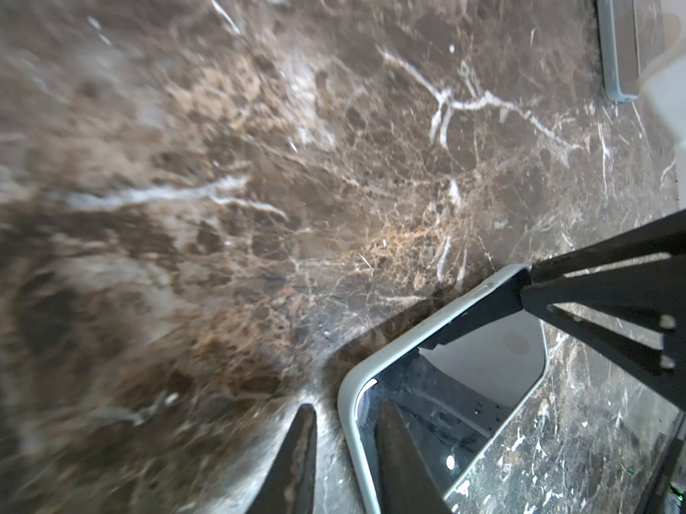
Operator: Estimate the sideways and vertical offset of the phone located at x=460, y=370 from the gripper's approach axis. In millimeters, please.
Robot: 59 to the right, 25 down
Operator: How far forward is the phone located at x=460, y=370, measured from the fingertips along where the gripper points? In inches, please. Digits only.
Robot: 1.7
